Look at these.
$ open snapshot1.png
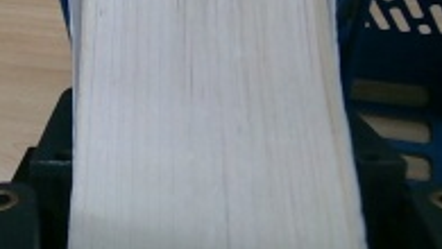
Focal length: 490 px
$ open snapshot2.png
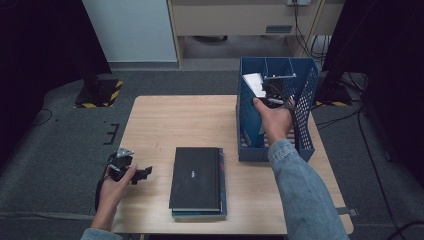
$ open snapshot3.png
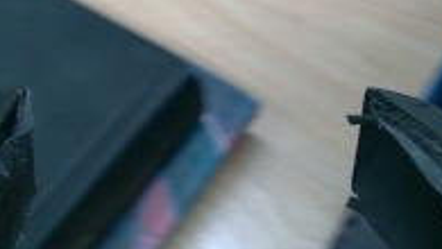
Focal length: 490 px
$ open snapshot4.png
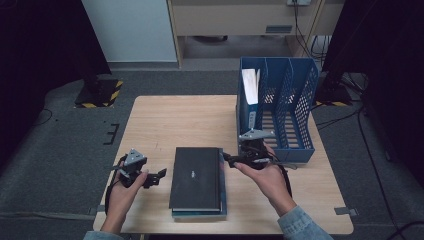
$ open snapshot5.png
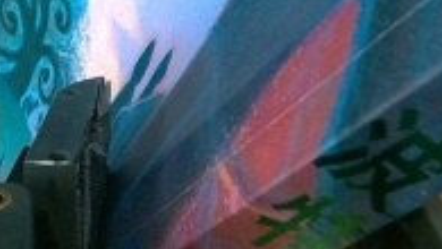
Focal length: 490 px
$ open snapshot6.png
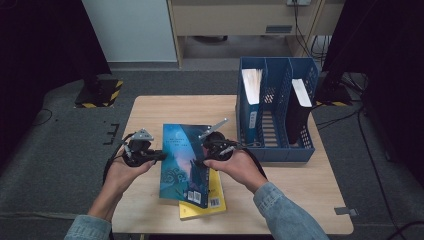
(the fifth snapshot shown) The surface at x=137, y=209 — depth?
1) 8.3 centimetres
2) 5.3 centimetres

1

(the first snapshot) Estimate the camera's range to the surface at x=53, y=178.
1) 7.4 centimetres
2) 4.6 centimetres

1

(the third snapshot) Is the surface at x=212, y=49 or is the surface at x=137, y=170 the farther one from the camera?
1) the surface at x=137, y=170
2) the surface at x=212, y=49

2

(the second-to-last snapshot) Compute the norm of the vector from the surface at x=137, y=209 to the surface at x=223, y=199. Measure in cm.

1.5 centimetres

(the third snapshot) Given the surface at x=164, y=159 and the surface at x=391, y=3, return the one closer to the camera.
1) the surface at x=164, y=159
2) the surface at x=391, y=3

1

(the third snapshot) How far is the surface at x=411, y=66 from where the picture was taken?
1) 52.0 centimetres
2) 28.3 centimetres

2

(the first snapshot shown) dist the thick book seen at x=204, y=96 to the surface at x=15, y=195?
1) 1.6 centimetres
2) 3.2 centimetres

2

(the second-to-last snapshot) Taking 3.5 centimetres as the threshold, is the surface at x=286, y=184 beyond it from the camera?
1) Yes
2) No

1

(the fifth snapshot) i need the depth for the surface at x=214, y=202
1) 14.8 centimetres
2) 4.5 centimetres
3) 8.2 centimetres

3

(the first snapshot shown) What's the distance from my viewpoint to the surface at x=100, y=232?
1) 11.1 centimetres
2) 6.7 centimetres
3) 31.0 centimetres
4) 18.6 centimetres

2

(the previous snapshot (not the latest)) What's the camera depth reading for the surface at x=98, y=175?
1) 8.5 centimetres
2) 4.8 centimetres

1

